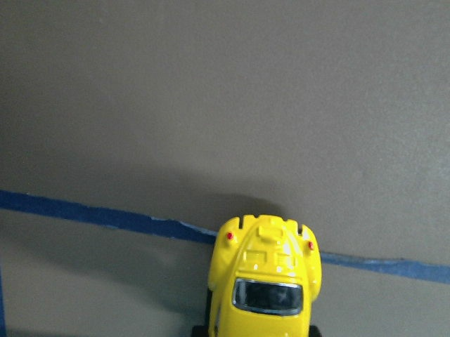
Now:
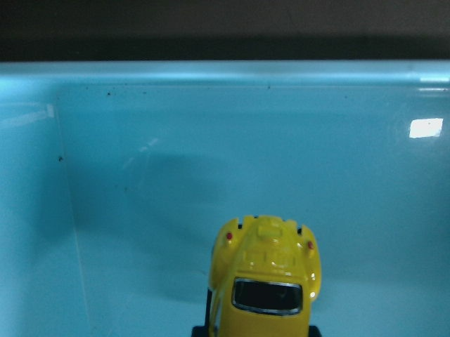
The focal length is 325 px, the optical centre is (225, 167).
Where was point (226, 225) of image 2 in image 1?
moved
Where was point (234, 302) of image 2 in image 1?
moved
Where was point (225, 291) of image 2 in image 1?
moved
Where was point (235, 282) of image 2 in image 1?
moved
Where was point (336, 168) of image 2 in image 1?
out of view
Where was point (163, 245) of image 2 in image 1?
out of view
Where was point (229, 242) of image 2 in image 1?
moved
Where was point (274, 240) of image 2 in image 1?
moved
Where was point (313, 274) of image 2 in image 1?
moved
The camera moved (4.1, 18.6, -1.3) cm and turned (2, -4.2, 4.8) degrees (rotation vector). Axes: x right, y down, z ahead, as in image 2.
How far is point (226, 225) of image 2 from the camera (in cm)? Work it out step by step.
Same point in image 1: it moved, so can't triangulate
Estimated depth ~ 13.8 cm
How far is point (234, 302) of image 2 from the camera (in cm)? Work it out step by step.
Same point in image 1: it moved, so can't triangulate
Estimated depth ~ 12.0 cm
